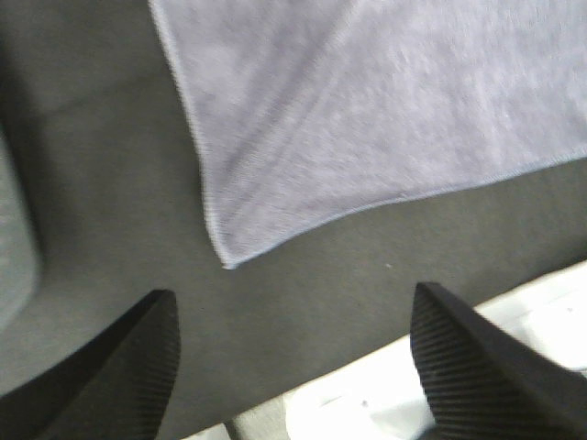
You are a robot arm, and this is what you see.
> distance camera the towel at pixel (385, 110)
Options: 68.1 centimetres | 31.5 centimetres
31.5 centimetres
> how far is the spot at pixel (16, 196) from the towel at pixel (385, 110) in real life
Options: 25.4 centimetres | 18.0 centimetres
25.4 centimetres
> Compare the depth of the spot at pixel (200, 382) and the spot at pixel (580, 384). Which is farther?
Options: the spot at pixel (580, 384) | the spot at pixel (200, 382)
the spot at pixel (200, 382)
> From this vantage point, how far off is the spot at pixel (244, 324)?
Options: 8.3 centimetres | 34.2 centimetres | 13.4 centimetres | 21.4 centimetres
34.2 centimetres
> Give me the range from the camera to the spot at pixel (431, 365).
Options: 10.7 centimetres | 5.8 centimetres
10.7 centimetres
